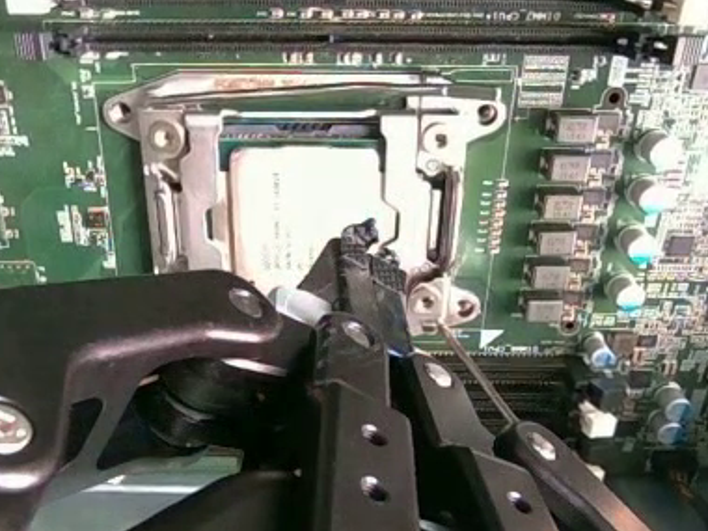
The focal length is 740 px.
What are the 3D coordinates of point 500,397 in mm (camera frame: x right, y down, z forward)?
(45, 42, 231)

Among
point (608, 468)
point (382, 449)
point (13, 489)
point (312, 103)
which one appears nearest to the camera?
point (13, 489)

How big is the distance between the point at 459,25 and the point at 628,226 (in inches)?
2.89

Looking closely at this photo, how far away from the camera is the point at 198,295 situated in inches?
4.22

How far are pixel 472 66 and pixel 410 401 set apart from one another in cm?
10.3

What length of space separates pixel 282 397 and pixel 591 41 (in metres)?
0.126

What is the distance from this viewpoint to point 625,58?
191mm

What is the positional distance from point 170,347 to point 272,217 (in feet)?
0.334

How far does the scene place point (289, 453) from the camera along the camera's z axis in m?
0.099

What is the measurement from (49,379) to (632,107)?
16.7cm

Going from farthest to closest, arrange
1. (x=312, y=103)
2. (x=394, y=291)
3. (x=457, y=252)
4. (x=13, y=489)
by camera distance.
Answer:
(x=457, y=252)
(x=312, y=103)
(x=394, y=291)
(x=13, y=489)

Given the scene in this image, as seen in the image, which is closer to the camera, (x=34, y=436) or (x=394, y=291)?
(x=34, y=436)

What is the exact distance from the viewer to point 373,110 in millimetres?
191

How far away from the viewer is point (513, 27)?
7.31 inches

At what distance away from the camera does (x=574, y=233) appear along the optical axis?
20.4 centimetres

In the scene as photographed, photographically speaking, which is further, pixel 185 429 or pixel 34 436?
pixel 185 429

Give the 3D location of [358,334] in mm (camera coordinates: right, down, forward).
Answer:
(1, 12, 124)

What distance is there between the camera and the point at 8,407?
7.2 centimetres

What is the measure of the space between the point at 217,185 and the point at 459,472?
11.7 centimetres

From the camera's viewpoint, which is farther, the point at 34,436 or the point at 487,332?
the point at 487,332

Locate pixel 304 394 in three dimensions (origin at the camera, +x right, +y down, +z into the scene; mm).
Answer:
(-7, 19, 105)

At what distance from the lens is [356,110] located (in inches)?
7.54

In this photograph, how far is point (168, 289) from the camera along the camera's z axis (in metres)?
0.105
